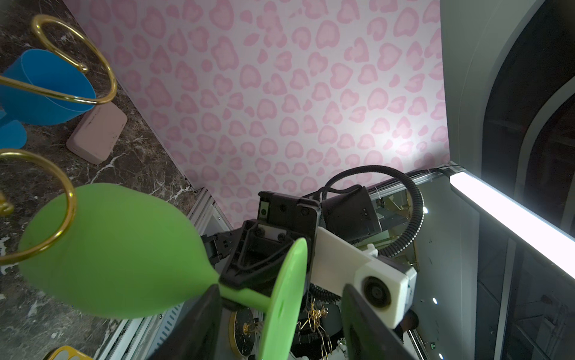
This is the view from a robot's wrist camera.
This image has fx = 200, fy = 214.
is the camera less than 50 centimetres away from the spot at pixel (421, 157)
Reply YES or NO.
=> NO
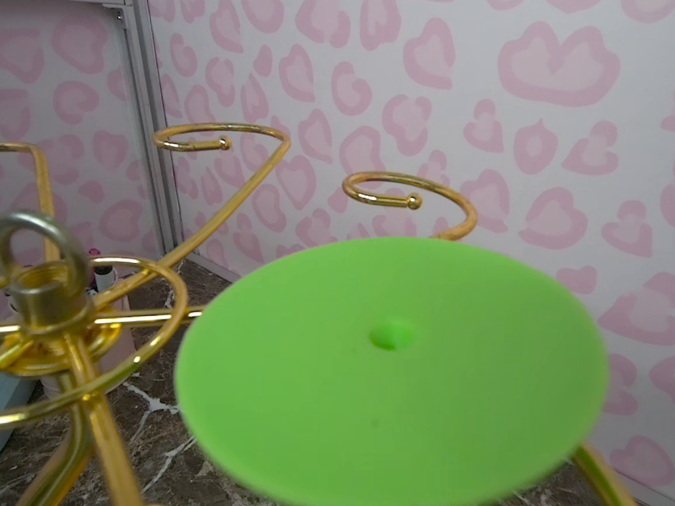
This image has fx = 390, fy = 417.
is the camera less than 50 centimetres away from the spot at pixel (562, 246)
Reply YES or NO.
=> YES
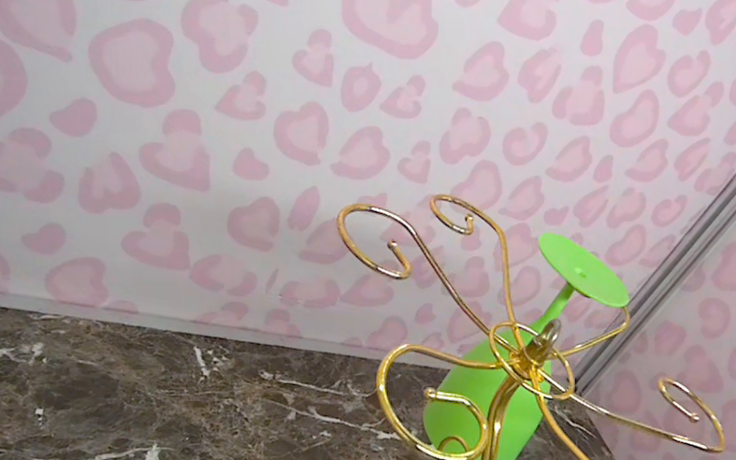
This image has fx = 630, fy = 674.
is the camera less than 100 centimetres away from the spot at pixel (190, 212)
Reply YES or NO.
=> YES
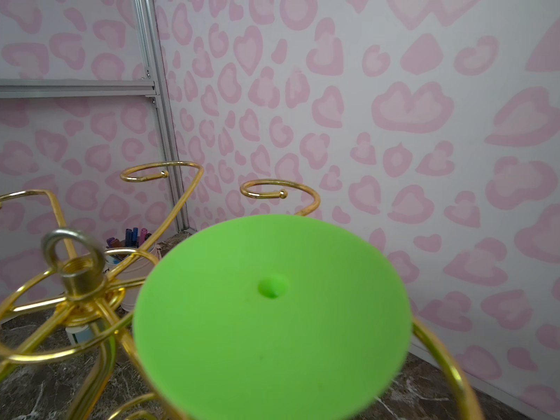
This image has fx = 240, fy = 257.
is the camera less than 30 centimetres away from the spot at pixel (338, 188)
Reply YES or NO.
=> NO
